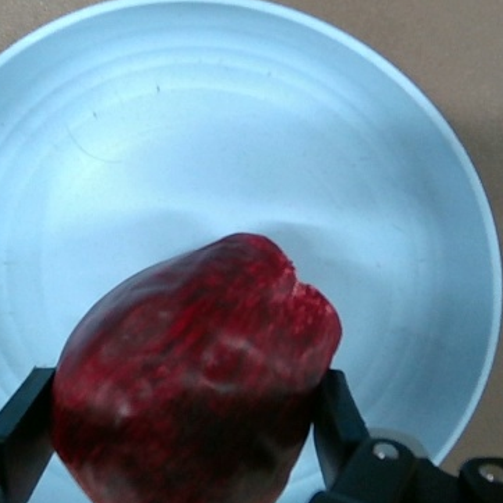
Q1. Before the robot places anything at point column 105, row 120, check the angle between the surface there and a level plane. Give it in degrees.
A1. 15

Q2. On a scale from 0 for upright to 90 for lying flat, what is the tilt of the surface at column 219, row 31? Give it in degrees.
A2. 54

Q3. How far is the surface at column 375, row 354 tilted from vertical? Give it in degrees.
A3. 84

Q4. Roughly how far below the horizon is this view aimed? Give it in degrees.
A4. 73

